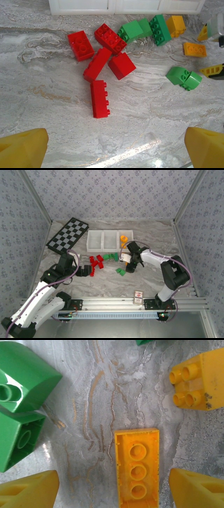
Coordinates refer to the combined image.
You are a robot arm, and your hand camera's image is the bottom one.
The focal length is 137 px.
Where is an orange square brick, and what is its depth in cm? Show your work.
Location: (198, 380)
Edge pixels: (196, 355), (196, 409)
Apparent span = 409 - 355 = 54 px
Real span ~ 3.1 cm
Depth = focal length * real span / apparent span = 137 * 3.1 / 54 = 7.9 cm
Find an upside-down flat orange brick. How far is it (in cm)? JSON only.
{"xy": [137, 469], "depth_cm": 10.3}
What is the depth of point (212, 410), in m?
0.11
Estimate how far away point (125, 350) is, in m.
0.10
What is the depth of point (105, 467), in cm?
11.2
